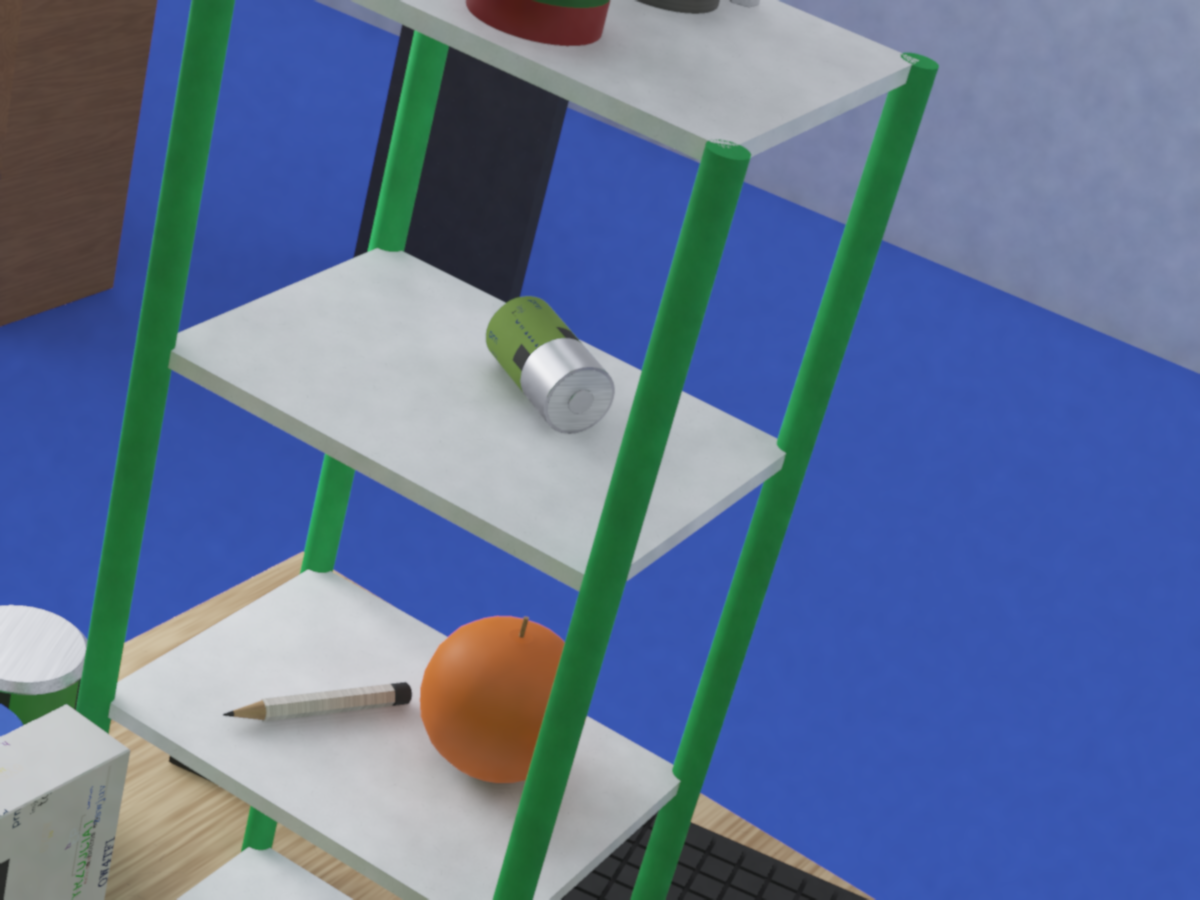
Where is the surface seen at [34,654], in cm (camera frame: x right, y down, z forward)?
(-29.0, 10.5, 121.7)

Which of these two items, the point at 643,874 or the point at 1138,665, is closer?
the point at 643,874

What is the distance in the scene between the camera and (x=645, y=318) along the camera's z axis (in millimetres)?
3785

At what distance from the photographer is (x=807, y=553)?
3267 mm

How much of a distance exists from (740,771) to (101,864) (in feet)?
5.84

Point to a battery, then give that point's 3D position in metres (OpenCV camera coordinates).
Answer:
[550,365], at (-0.021, -0.035, 0.988)

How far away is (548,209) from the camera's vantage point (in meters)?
4.06

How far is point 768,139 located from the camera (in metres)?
0.84

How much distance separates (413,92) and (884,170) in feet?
0.76

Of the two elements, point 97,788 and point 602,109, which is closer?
point 602,109

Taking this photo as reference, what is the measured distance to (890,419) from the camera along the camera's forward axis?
12.087ft

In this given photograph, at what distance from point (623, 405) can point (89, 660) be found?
263 millimetres

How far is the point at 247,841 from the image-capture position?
4.213 feet

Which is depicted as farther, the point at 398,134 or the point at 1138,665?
the point at 1138,665

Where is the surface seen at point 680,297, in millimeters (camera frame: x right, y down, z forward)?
(28, -54, 836)

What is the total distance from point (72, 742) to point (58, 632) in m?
0.21

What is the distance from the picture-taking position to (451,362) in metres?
1.03

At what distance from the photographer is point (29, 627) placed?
1.24 m
